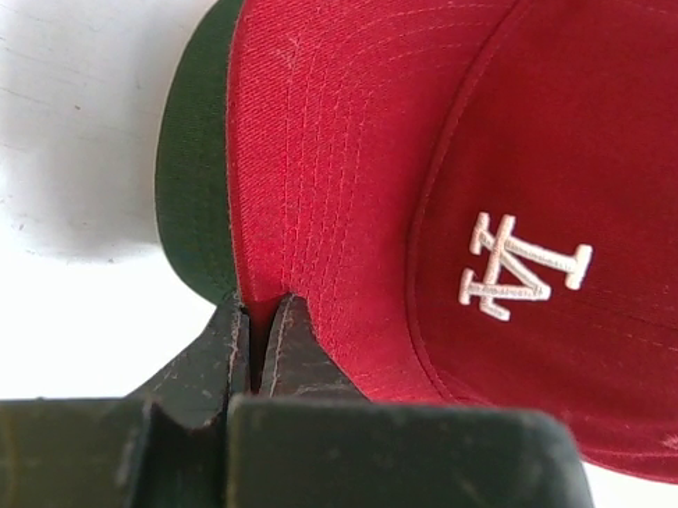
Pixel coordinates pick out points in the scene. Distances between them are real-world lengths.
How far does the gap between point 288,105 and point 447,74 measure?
0.066m

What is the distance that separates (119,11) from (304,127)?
8.5 cm

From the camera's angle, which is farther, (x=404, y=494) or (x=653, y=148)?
(x=653, y=148)

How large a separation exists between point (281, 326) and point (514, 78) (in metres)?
0.114

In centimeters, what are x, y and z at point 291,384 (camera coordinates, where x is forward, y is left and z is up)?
(8.5, 0.7, -2.0)

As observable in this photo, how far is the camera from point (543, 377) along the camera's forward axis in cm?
17.8

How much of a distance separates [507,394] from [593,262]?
0.051m

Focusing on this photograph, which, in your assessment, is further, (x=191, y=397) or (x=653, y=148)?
(x=653, y=148)

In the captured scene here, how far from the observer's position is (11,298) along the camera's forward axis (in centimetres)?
17.6

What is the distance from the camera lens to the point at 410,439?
0.034 m

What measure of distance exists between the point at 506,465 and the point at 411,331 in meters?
0.159

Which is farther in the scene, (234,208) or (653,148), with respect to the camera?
(653,148)

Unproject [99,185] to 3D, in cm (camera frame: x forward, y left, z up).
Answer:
(19.2, 8.8, 2.5)

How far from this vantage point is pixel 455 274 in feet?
0.605

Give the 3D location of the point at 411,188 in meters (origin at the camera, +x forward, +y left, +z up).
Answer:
(0.184, -0.024, 0.022)

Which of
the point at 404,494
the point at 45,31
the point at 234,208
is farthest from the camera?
the point at 45,31

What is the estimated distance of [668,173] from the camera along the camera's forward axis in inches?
6.28

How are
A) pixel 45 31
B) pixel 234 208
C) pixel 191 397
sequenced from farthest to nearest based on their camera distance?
pixel 45 31 → pixel 234 208 → pixel 191 397

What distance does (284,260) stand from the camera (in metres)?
0.142

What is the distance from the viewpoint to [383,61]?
0.529ft

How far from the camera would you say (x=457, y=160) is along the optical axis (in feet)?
0.604

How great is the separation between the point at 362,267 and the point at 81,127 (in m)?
0.105

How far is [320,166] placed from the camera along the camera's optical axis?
151 millimetres
